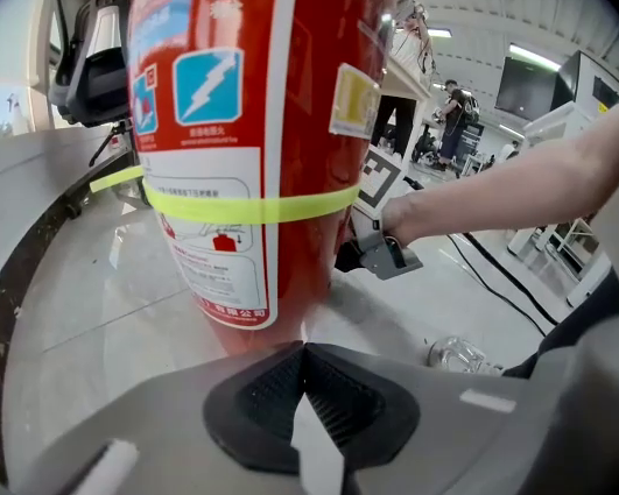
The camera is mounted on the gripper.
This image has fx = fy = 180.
The nearer to the camera, of the fire extinguisher at x=269, y=103 and point x=349, y=145, is the fire extinguisher at x=269, y=103.
The fire extinguisher at x=269, y=103 lies at a distance from point x=380, y=181 of about 15.6 centimetres.
In camera coordinates, point x=455, y=244 has a depth of 44.7 centimetres.
